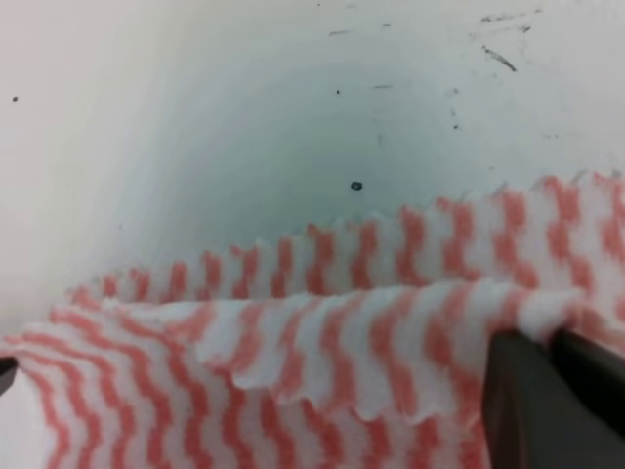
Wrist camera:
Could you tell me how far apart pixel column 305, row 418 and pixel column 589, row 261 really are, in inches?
I'd say 3.0 inches.
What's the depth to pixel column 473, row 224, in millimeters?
152 millimeters, roughly.
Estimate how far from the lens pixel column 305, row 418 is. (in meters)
About 0.145 meters.
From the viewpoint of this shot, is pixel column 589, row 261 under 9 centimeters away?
nope
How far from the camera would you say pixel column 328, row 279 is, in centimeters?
Looks like 16.4 centimeters.
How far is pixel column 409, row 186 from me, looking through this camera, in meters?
Close to 0.190 meters.
